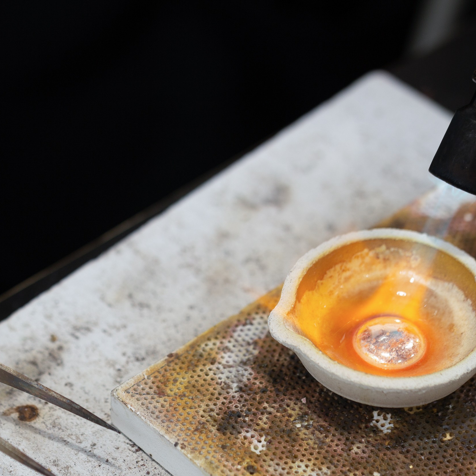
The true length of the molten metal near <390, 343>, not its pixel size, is 23 millimetres.
